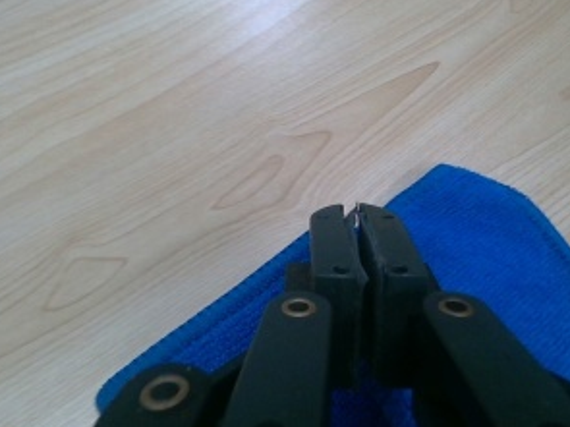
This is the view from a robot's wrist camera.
Depth-wise, which is further back, the spot at pixel (76, 370) or the spot at pixel (315, 341)? Tell me briefly.
The spot at pixel (76, 370), I'd say.
Find the depth of the spot at pixel (203, 24). Give it in centimeters. Answer in a sentence.
It's about 21.7 centimeters away.
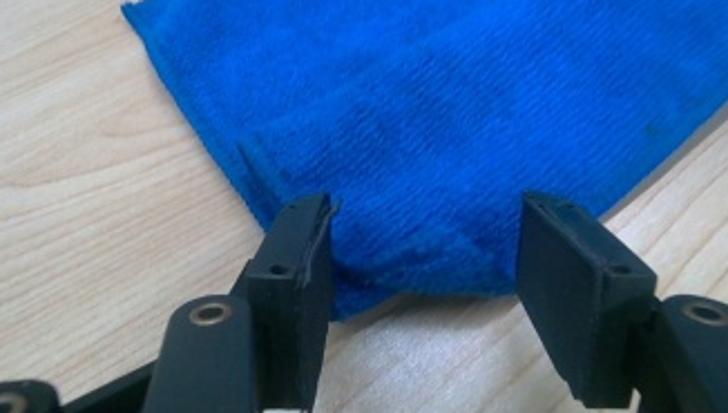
Depth-wise, which is further back, the spot at pixel (123, 233) or the spot at pixel (490, 166)? Tell me briefly.
The spot at pixel (123, 233), I'd say.
Find the depth of the spot at pixel (345, 300). Give it in centimeters. Answer in a sentence.
It's about 10.6 centimeters away.
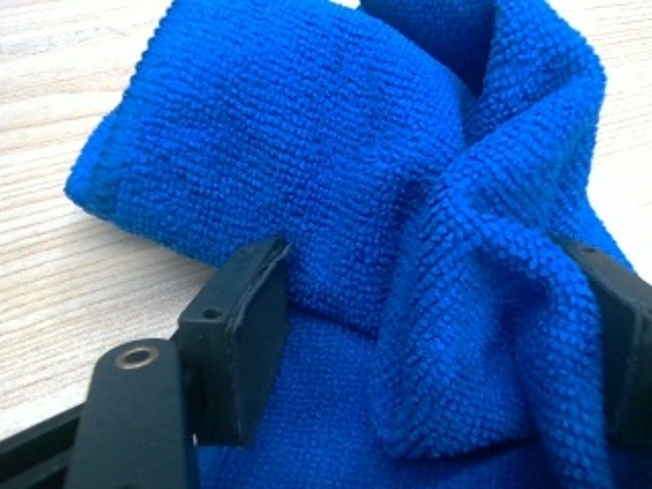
Depth-wise, which is further back, the spot at pixel (573, 188) or the spot at pixel (100, 400)? Tell me briefly.
The spot at pixel (573, 188), I'd say.
Find the depth of the spot at pixel (37, 58). Give it in centimeters. Answer in a sentence.
It's about 16.1 centimeters away.
